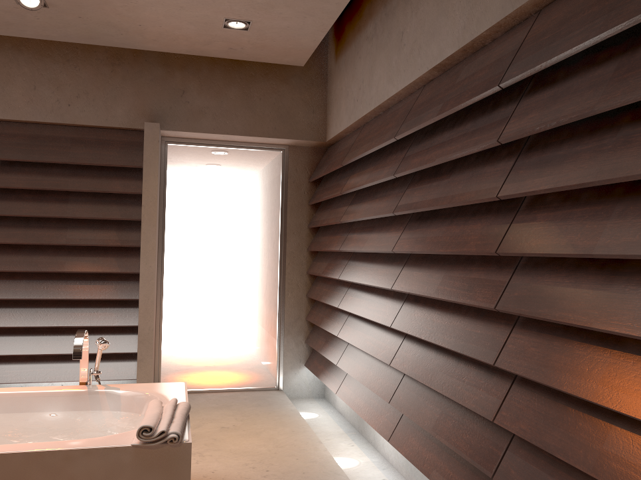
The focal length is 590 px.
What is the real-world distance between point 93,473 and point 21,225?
2737mm

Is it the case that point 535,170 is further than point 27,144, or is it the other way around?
point 27,144

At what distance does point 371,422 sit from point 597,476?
5.92ft

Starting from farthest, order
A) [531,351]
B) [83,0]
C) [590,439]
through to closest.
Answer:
[83,0] → [531,351] → [590,439]

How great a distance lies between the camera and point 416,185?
9.34 feet

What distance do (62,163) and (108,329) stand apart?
1216 millimetres

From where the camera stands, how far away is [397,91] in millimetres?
3137

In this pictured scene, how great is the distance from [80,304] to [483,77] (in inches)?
127

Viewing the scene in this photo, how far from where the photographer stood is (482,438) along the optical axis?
213cm

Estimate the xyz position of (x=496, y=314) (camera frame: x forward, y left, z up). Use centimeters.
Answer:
(214, -64, -27)

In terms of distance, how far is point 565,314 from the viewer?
1.63m

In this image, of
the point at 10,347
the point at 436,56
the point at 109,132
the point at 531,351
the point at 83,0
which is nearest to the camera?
the point at 531,351

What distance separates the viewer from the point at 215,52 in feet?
13.4

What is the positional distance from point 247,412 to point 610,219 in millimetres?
3154

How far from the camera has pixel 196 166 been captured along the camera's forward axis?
4.67 m

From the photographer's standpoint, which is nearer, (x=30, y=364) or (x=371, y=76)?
(x=371, y=76)

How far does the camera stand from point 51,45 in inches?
164

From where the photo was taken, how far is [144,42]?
3929mm

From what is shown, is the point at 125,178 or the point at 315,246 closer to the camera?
the point at 125,178

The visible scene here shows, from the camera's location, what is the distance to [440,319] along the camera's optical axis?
2.50 m

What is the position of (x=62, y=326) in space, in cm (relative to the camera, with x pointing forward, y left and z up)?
(409, 178, -60)

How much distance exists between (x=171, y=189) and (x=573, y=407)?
3605 mm

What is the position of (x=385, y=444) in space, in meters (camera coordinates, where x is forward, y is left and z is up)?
(3.45, -0.38, -1.20)
